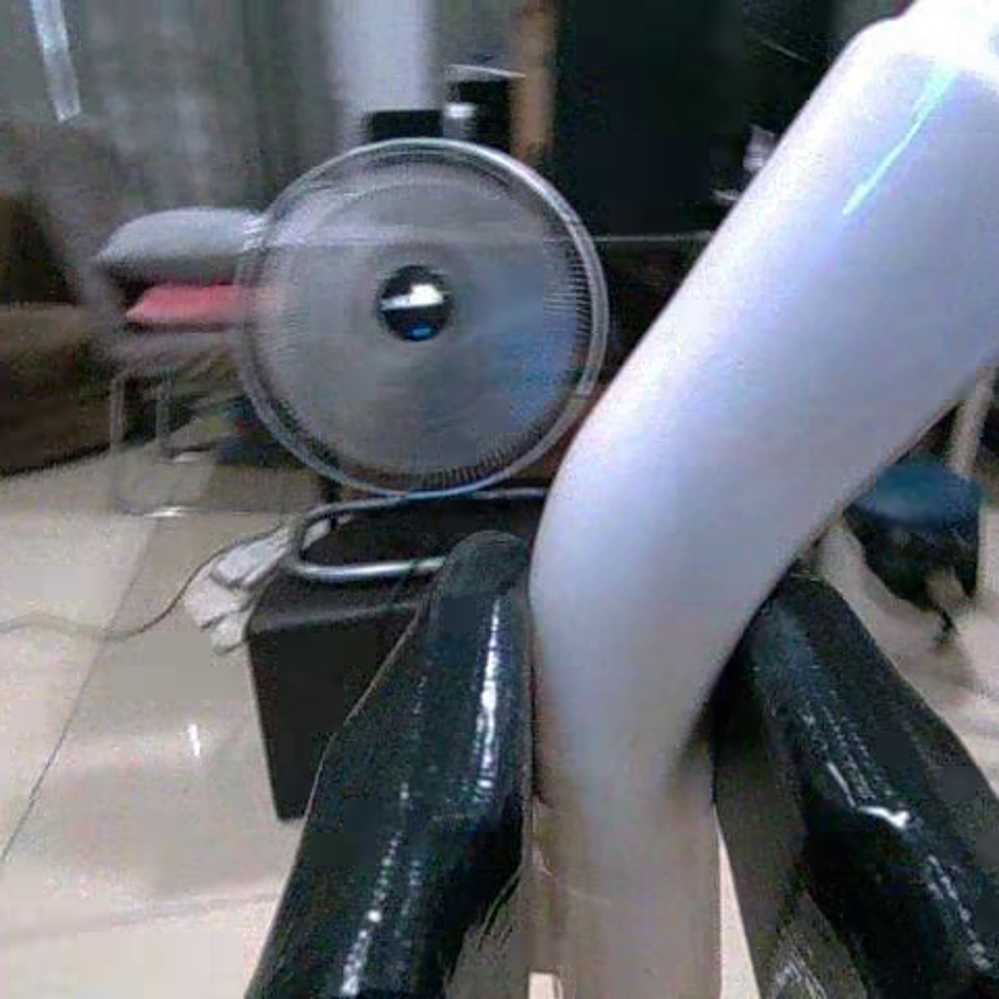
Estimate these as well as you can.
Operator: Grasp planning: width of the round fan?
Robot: Around 16.7 inches.
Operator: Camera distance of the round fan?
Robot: Around 38.3 inches.
